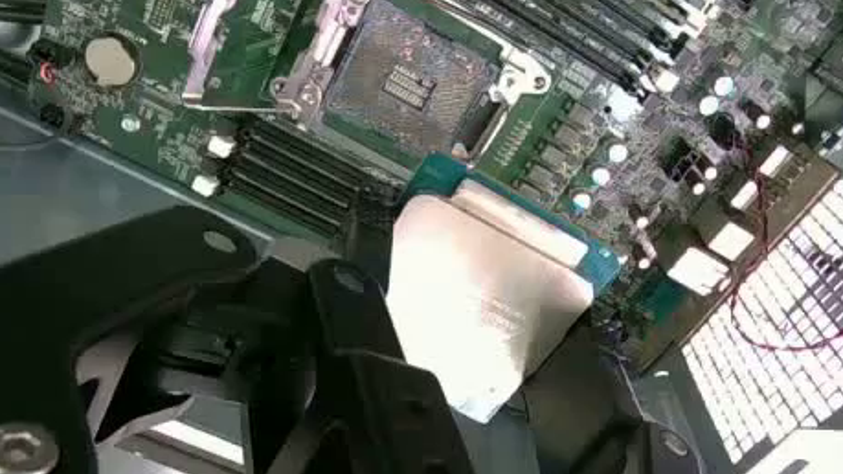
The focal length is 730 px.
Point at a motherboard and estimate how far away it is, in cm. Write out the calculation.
Location: (608, 56)
Edges: (52, 123), (803, 123)
Apparent size = 803 − 52 = 751 px
Real size ≈ 32.3 cm
Distance = focal length × real size / apparent size = 730 × 32.3 / 751 = 31.4 cm
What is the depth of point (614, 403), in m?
0.126
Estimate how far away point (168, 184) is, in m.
0.333
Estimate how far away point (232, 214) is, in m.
0.342
